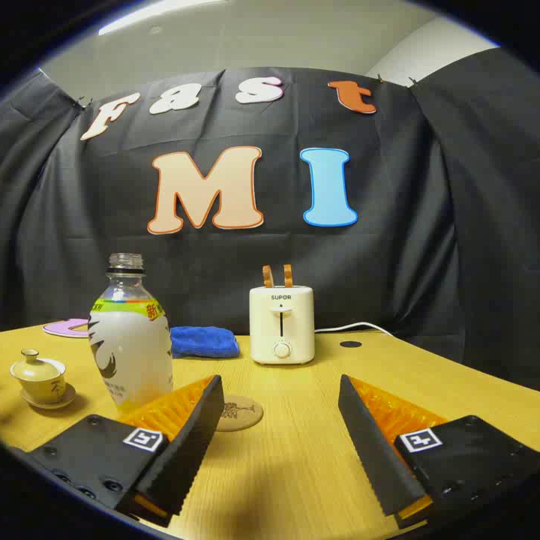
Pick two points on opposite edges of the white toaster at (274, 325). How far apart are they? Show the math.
Physical size ≈ 13.1 cm
Edges: (250, 325), (313, 325)
Apparent size = 313 - 250 = 63 px
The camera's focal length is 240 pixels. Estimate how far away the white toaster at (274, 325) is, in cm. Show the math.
Distance from the camera = focal length × physical size / apparent size = 240 × 13.1 / 63 = 49.9 cm
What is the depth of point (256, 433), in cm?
22.4
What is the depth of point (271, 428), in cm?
23.6
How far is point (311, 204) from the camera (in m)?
0.738
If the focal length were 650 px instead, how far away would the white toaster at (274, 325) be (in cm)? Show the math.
Distance from the camera = focal length × physical size / apparent size = 650 × 13.1 / 63 = 135.2 cm
